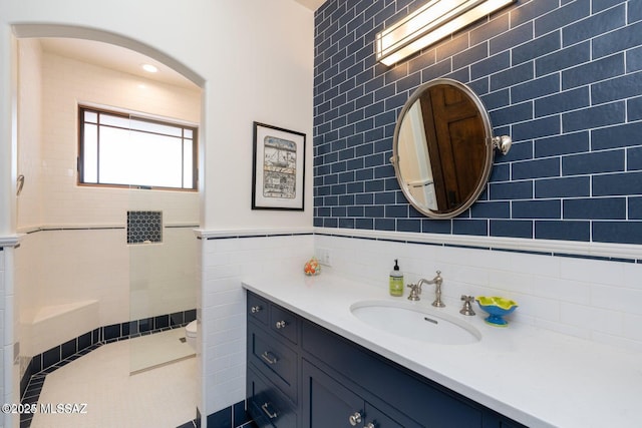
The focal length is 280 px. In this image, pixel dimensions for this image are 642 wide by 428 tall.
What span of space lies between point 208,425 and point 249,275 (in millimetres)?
889

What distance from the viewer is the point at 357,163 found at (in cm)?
184

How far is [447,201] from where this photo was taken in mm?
1352

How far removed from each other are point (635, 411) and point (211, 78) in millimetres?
2128

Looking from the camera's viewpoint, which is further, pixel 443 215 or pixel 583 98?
pixel 443 215

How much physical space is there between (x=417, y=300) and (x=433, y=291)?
9cm

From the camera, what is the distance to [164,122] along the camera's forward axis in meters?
2.91

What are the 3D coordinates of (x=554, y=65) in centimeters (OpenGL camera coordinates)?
(87, 55, -104)

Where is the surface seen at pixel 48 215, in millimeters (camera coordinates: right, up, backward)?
(-2451, -9, -2510)

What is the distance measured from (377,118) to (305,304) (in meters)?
1.16

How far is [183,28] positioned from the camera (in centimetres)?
160

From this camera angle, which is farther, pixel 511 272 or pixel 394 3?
pixel 394 3

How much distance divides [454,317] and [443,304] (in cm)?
14

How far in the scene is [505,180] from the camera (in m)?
1.16

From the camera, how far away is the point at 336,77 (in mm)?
2008

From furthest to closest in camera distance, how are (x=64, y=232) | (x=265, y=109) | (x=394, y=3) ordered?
(x=64, y=232) → (x=265, y=109) → (x=394, y=3)

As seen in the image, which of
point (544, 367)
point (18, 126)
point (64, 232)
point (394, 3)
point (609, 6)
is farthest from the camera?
point (64, 232)

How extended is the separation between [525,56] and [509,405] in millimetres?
1233

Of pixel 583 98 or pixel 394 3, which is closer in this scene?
pixel 583 98

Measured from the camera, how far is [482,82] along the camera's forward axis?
125 centimetres

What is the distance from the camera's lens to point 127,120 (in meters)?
2.93

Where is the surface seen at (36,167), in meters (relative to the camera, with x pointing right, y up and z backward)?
(-2.33, 0.38, -2.29)

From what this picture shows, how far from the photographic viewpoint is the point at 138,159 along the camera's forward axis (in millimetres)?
2539
